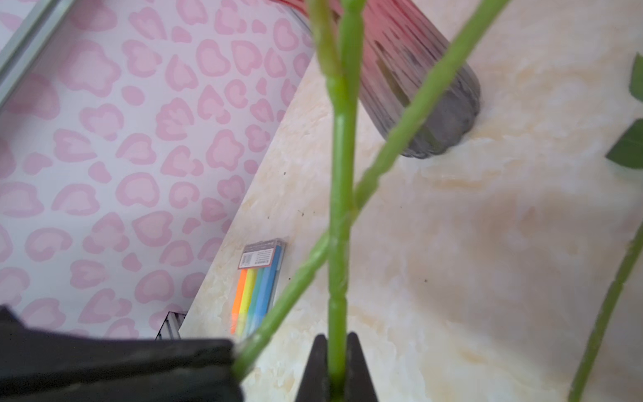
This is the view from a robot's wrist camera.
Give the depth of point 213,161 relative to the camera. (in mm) About 643 mm.
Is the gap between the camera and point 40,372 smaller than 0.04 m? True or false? False
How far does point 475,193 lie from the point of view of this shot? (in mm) Approximately 238 mm.
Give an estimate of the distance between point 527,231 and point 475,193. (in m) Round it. ~0.05 m
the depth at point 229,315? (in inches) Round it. Maybe 18 in.
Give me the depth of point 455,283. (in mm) Roughly 222 mm from the viewpoint.
